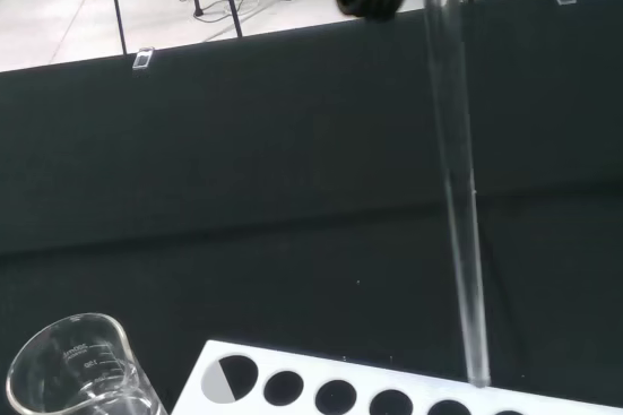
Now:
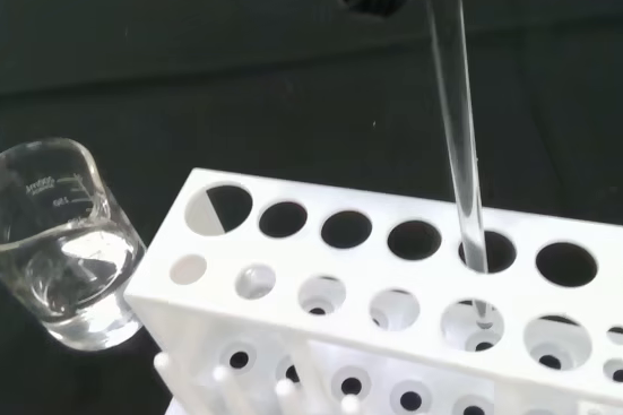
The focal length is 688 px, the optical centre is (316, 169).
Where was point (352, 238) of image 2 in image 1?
[340, 405]
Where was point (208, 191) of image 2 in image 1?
[220, 361]
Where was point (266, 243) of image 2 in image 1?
[270, 410]
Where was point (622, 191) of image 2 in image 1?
[570, 349]
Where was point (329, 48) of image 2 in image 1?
[319, 210]
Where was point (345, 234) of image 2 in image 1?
[334, 401]
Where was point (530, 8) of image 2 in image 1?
[490, 178]
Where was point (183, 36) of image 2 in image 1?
[192, 197]
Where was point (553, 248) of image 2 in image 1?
out of view
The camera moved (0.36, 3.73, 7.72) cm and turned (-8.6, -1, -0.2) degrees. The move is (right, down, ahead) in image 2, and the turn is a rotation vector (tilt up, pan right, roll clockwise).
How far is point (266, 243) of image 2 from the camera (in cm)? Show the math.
Same point in image 1: (270, 410)
Lens distortion: small
Without the rotation = (270, 410) rotated by (8.6, 1, 0.2) degrees = (283, 299)
Disparity in y = 299 - 243 = 56 px
Pixels from centre = 299 - 169 = 130 px
Depth = (focal length * move down - pixels from centre * move ahead) / disparity = (688 * 3.73 - 130 * 7.72) / 56 = (2566.24 - 1003.6) / 56 = 1562.64 / 56 = 27.9 cm
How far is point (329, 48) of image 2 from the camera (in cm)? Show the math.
Same point in image 1: (319, 210)
Lens distortion: small
Without the rotation = (319, 210) rotated by (8.6, 1, 0.2) degrees = (331, 107)
Disparity in y = 107 - 48 = 59 px
Pixels from centre = 107 - 169 = -62 px
Depth = (focal length * move down - pixels from centre * move ahead) / disparity = (688 * 3.73 - (-62) * 7.72) / 59 = (2566.24 - (-478.64)) / 59 = 3044.88 / 59 = 51.6 cm
